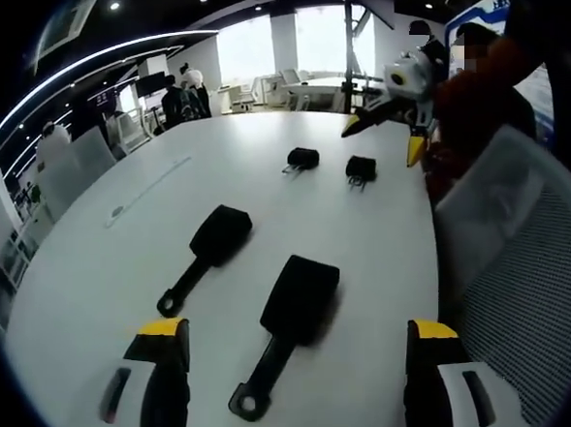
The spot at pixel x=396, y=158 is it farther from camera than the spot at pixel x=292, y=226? yep
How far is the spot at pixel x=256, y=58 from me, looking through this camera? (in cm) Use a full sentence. From the viewpoint of this photo, the spot at pixel x=256, y=58 is 394.1cm away.
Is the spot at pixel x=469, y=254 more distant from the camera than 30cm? nope
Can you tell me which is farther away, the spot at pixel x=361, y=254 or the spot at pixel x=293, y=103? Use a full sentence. Of the pair the spot at pixel x=361, y=254 and the spot at pixel x=293, y=103, the one farther out is the spot at pixel x=293, y=103.
